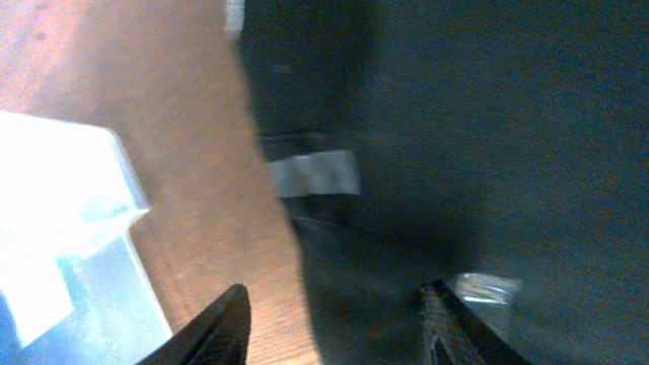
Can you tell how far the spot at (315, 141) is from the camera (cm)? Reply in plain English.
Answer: It's roughly 14.6 centimeters from the lens.
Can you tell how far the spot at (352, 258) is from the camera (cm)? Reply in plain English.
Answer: It's roughly 14.3 centimeters from the lens.
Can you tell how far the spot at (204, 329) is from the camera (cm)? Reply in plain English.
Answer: It's roughly 6.7 centimeters from the lens.
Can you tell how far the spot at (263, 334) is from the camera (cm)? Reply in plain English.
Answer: It's roughly 17.4 centimeters from the lens.
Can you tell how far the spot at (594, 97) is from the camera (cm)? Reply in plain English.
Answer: It's roughly 10.1 centimeters from the lens.
